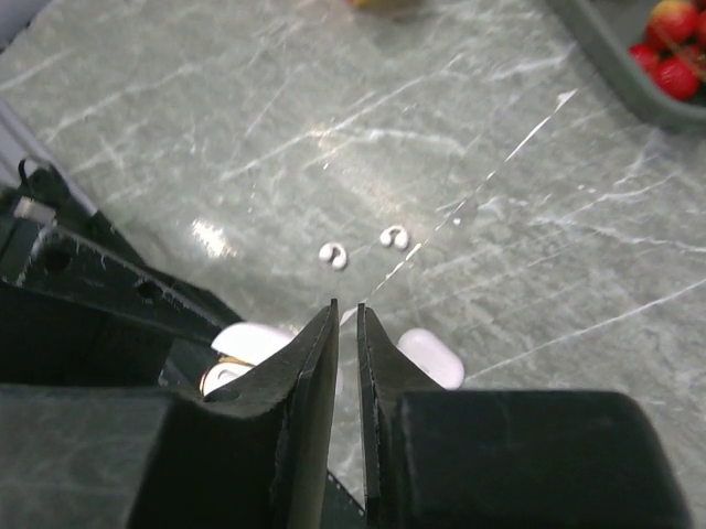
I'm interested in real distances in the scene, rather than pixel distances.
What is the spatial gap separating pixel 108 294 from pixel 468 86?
39.2cm

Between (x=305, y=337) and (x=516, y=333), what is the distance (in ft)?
1.087

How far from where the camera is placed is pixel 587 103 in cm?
41.9

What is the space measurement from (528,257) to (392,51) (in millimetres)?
252

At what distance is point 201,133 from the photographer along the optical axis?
1.518ft

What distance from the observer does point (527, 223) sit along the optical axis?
41.4cm

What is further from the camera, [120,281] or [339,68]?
[339,68]

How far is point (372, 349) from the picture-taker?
9.9cm

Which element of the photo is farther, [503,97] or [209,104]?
[209,104]

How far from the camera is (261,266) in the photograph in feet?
1.442

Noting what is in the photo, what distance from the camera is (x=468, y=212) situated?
422 millimetres

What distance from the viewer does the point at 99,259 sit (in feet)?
0.499

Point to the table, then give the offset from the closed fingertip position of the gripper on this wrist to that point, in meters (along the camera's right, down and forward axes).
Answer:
(200, 122), offset (-0.168, -0.168, 0.315)

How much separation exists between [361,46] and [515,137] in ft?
0.608

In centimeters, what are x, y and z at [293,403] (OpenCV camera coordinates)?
(-1.3, 2.8, 8.7)

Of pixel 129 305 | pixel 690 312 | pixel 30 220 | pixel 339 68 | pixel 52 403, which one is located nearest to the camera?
pixel 52 403

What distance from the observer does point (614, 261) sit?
1.317 ft

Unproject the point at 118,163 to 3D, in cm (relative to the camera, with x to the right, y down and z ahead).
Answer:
(-26.5, -10.8, 47.1)
